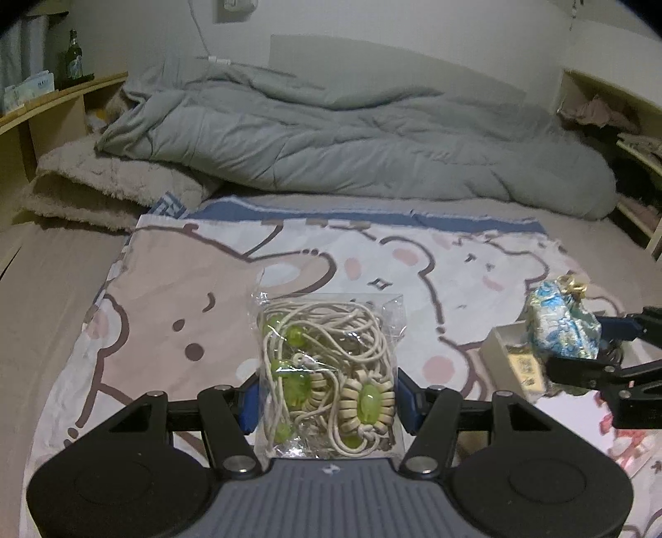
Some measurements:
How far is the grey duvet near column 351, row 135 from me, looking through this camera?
73.3 centimetres
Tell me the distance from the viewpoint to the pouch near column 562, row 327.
16.3 centimetres
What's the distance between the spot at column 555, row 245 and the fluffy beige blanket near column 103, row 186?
103.8 centimetres
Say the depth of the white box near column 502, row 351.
34.0 centimetres
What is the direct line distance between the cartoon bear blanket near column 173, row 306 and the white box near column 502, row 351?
44.2 centimetres
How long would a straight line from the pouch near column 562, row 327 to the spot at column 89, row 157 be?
78.4 centimetres
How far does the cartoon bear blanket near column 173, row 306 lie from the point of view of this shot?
39.6 centimetres
